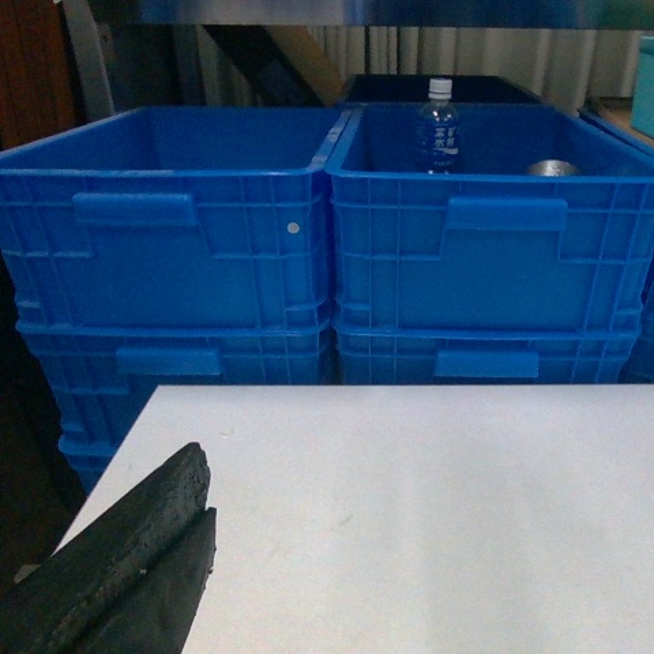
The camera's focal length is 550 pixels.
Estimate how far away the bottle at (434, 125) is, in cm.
75.1
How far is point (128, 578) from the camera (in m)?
0.078
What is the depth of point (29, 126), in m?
0.752
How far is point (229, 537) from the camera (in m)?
0.399
